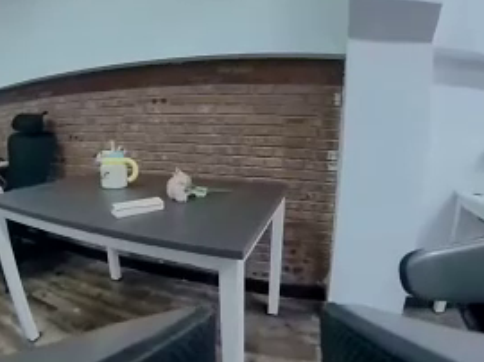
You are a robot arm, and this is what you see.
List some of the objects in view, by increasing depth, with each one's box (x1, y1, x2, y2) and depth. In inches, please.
1. beige round toy: [167, 168, 192, 203]; 38.0 in
2. yellow and white kettle: [95, 142, 140, 190]; 44.1 in

